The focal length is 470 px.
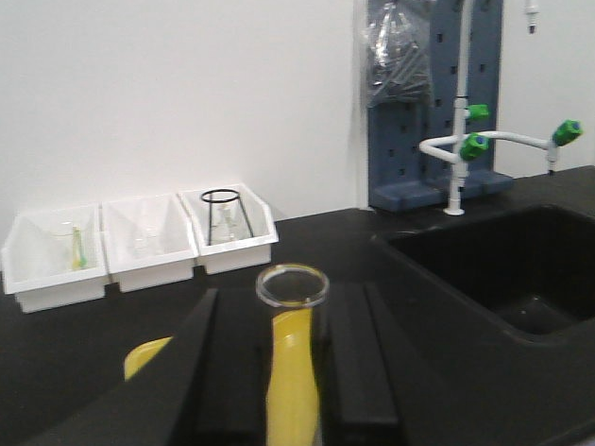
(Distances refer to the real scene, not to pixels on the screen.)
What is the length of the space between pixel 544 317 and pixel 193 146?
94.3 cm

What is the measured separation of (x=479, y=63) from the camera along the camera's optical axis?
120.6 cm

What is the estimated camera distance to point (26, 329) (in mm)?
743

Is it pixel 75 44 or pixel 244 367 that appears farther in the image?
pixel 75 44

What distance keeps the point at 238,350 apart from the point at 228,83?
3.197 ft

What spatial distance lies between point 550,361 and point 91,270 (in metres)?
0.71

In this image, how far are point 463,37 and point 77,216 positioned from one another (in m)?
0.90

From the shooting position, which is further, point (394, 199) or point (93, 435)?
point (394, 199)

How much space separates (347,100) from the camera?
1126 mm

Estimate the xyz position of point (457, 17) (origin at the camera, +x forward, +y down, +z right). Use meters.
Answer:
(1.140, -0.504, 0.392)

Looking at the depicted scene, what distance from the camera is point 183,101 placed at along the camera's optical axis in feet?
3.20

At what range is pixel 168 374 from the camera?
8.1 cm

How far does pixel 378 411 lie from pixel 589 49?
164.2 centimetres

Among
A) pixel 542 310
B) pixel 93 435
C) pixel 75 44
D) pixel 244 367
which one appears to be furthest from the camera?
pixel 542 310

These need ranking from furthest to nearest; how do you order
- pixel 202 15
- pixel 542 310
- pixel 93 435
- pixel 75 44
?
1. pixel 542 310
2. pixel 202 15
3. pixel 75 44
4. pixel 93 435

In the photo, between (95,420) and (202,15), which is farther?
(202,15)

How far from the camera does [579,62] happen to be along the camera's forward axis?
1.38 meters

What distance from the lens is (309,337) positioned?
0.10 m

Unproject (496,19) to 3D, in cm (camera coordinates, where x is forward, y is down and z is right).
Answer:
(118.5, -51.9, 50.5)

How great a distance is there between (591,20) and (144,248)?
4.540 feet

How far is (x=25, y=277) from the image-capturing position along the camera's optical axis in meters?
0.81

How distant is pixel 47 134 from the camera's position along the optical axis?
89.6 cm

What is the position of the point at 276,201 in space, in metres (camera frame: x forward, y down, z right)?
(1.137, -0.052, -0.052)
